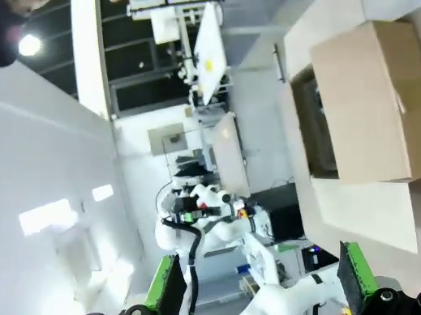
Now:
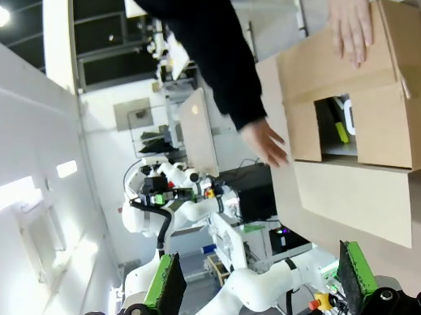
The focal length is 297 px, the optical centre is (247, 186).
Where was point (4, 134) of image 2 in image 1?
[40, 159]
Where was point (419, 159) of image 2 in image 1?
[418, 168]
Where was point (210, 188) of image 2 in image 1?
[243, 209]
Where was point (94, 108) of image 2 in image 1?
[128, 133]
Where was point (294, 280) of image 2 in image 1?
[320, 294]
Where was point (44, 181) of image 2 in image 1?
[80, 204]
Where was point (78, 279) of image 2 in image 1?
[113, 299]
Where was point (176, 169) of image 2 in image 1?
[209, 191]
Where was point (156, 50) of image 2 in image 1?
[187, 76]
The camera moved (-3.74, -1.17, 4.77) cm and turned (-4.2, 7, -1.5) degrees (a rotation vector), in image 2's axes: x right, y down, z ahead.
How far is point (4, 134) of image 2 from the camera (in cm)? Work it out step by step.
Same point in image 1: (40, 159)
Lens distortion: too large to triangulate
Estimated depth ≈ 201.3 cm
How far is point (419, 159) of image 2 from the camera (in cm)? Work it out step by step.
Same point in image 1: (418, 168)
Lens distortion: too large to triangulate
Estimated depth ≈ 38.2 cm
